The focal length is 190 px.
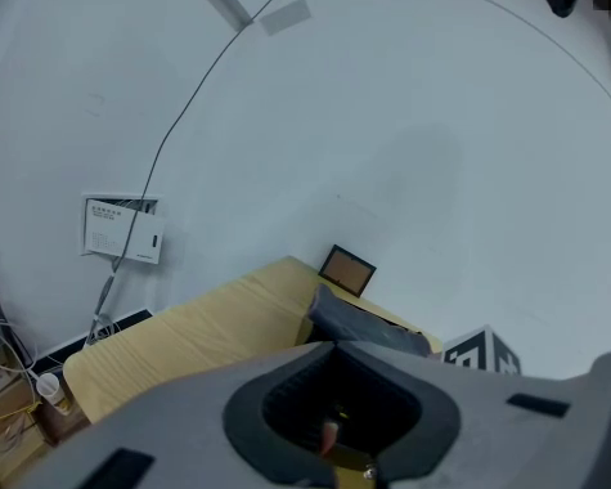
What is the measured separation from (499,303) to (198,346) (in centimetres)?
80.3

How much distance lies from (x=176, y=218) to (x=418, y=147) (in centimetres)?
96.6

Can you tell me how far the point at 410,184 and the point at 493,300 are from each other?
473mm

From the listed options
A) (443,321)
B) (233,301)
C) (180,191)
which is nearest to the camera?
(233,301)

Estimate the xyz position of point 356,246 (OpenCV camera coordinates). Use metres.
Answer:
(0.158, 0.006, 0.581)

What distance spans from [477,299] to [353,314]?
1.625ft

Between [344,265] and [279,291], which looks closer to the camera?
[279,291]

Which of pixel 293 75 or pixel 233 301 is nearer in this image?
pixel 233 301

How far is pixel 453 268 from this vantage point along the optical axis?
0.487 m

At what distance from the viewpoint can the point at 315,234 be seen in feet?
2.031

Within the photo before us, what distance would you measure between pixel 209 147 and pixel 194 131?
9.8 centimetres

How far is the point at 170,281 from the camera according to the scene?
86.7cm

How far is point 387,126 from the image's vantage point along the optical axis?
1.633 ft

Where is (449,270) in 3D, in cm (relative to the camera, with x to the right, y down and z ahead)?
(43.6, 8.3, 49.3)

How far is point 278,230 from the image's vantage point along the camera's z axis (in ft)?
2.164

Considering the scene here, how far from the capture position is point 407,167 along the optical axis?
49.8cm

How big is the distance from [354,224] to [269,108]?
1.675 feet

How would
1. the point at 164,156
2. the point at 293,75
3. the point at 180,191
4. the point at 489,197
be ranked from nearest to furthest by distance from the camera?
the point at 489,197, the point at 293,75, the point at 164,156, the point at 180,191

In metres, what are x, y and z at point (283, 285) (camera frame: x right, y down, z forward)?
(-0.054, 0.099, 0.469)

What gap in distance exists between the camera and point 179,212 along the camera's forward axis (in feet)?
2.571

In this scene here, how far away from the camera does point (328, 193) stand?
1.925 feet

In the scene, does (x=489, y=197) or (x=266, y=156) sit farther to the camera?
(x=266, y=156)

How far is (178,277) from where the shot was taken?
0.860 meters
